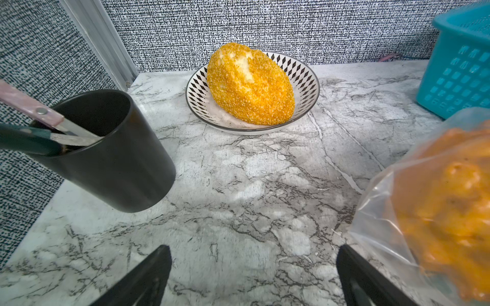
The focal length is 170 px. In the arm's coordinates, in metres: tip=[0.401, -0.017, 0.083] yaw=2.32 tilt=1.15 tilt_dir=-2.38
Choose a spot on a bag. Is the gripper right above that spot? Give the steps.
Bag: pixel (439, 243)
Going straight down, the gripper lands at: (252, 271)
Error right in the picture ≈ 0.119 m
Error up in the picture ≈ 0.006 m
Picture right, in the arm's axes = (cos(yaw), sin(yaw)) = (cos(2.32), sin(2.32)) = (-0.681, 0.732)
Picture up, in the arm's axes = (-sin(yaw), cos(yaw)) = (-0.732, -0.681)
Move = error right × picture right + error up × picture up = 0.119 × (-0.681, 0.732) + 0.006 × (-0.732, -0.681) = (-0.085, 0.083) m
Target = tip + move = (0.401, -0.017) + (-0.085, 0.083) = (0.316, 0.066) m
Length of the move = √((-0.085)² + 0.083²) = 0.119 m
Lined up (within 0.02 m)? 0.119 ≥ 0.02, so no
